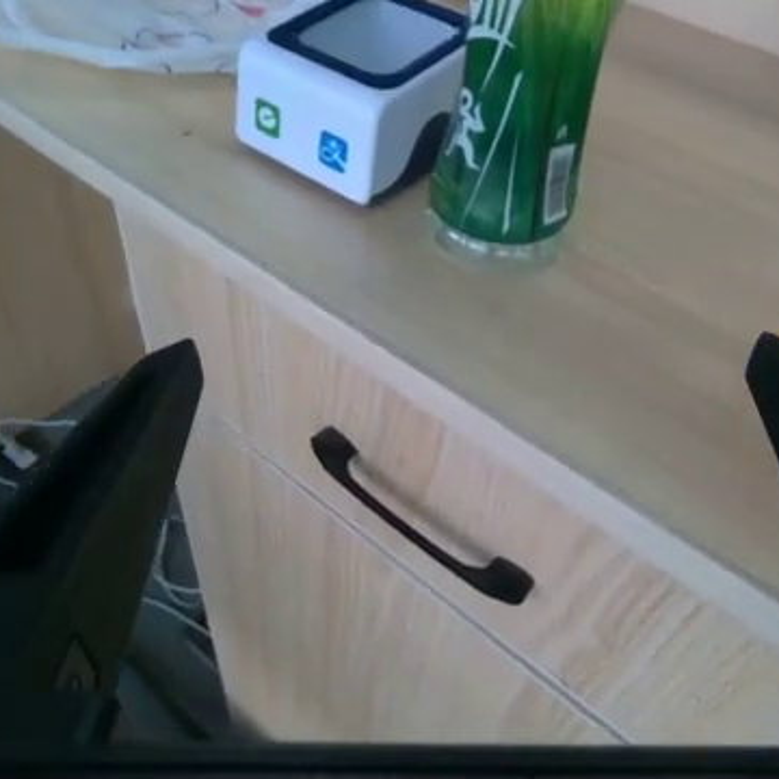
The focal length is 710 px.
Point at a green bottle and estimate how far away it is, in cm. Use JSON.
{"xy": [505, 180], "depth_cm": 30.2}
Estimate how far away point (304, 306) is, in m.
0.319
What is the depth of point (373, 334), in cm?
30.9
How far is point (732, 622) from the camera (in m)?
0.248
